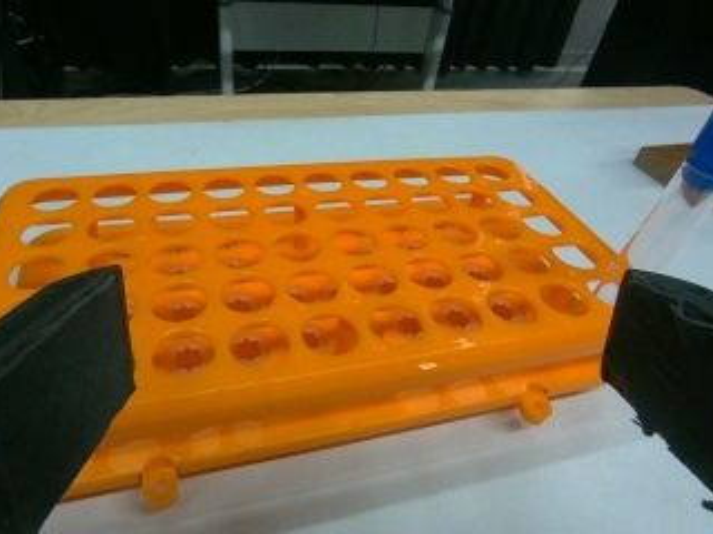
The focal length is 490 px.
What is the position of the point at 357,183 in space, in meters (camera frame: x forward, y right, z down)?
(0.248, 0.000, -0.043)

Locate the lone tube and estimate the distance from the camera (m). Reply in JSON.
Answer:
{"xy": [696, 188], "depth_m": 0.155}

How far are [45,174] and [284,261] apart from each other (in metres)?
0.196

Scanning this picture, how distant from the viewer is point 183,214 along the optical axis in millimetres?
194

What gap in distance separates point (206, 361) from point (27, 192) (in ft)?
0.378

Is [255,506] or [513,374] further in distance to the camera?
[513,374]

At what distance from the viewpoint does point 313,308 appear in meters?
0.161

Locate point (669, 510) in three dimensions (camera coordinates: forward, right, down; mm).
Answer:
(180, 111, 87)

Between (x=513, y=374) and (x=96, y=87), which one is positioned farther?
(x=96, y=87)

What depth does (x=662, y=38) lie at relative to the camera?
4.203 feet

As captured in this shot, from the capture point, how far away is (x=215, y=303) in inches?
6.19

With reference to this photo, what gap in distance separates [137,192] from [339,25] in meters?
1.650

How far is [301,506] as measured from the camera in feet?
0.521

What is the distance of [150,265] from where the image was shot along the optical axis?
16.7 cm

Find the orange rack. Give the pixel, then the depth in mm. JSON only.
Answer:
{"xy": [295, 277], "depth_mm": 173}

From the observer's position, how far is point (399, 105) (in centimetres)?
47.9

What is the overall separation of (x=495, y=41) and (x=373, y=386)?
2.544m

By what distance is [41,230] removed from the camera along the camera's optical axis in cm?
18.0

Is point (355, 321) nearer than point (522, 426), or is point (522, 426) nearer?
point (355, 321)
